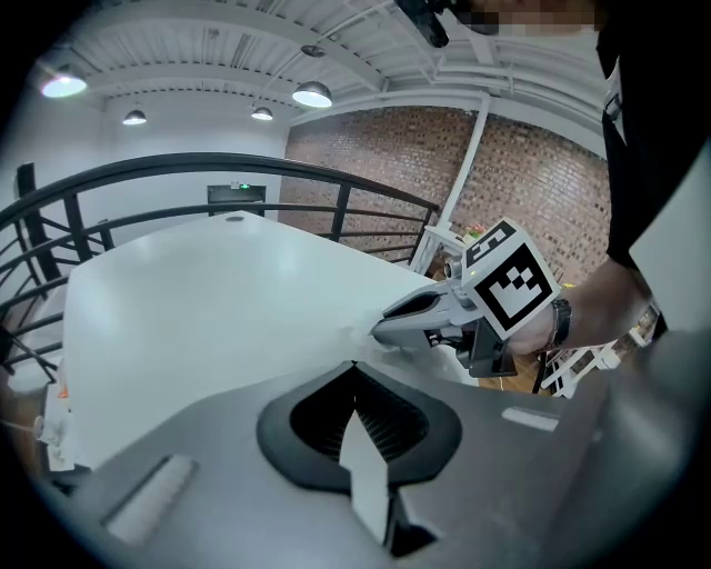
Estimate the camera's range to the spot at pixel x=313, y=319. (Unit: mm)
237
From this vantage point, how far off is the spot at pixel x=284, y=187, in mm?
4954
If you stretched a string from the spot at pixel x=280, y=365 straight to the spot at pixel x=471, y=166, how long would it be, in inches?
100.9
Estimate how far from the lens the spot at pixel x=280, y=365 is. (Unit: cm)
16.6
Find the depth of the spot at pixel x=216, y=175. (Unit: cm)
348.1
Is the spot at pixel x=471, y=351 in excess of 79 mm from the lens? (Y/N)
Y
